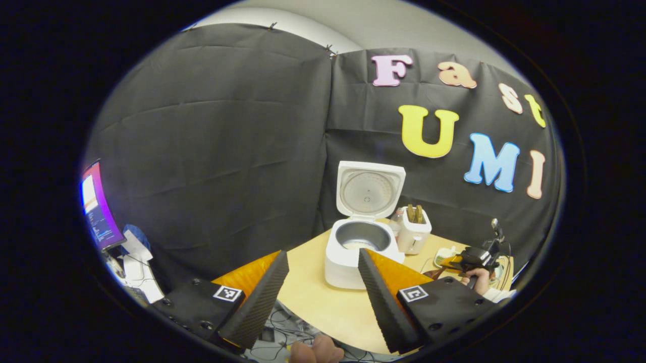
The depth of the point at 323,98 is 108.0 cm.
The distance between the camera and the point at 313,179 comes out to 119.8 cm.
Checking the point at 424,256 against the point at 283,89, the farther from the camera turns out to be the point at 283,89.
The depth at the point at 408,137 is 82.0 cm.
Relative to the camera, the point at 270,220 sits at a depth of 100.1 cm.
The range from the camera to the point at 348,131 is 108.9 cm.
